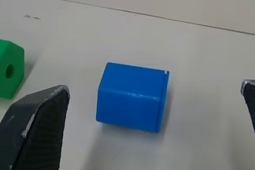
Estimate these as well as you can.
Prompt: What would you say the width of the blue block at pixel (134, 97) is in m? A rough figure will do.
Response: 0.03 m

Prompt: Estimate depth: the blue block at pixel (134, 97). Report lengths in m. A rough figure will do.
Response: 0.13 m

